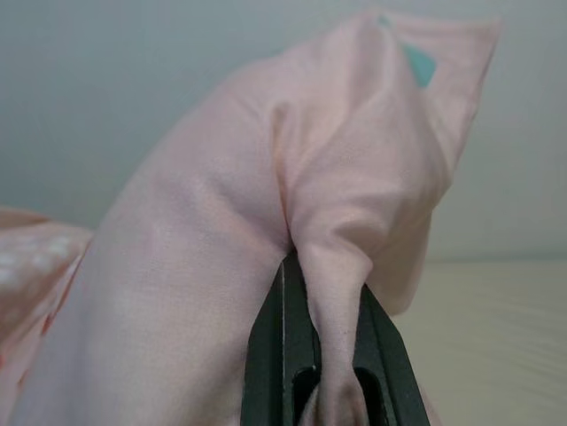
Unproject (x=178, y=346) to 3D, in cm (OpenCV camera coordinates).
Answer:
(-2.5, 3.2, 8.4)

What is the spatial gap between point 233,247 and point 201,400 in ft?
0.128

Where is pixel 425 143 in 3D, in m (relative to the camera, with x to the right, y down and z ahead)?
(0.052, -0.025, 0.133)

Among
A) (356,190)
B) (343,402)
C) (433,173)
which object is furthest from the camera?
(433,173)

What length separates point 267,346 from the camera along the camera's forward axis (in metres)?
0.071

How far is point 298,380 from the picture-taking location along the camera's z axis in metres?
0.066

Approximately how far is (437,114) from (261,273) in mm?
108

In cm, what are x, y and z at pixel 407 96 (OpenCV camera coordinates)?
(4.5, -4.3, 13.5)

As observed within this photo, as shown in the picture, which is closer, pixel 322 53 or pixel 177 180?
pixel 177 180

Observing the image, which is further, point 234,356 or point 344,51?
point 344,51

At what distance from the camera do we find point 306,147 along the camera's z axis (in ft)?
0.382

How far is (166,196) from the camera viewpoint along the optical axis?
109mm

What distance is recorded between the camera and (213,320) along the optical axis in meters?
0.089

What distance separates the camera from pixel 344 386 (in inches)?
2.61

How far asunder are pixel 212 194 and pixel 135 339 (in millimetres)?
43

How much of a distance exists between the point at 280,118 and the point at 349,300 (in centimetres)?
7.0

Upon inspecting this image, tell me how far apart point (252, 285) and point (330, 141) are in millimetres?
52

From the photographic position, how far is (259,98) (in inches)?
5.06

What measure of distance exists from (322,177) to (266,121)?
2.9cm

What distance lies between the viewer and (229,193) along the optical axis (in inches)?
4.22

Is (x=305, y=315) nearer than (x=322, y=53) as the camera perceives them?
Yes

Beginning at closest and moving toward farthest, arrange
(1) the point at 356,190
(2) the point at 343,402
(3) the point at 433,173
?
1. (2) the point at 343,402
2. (1) the point at 356,190
3. (3) the point at 433,173

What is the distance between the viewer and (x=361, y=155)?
0.111 m
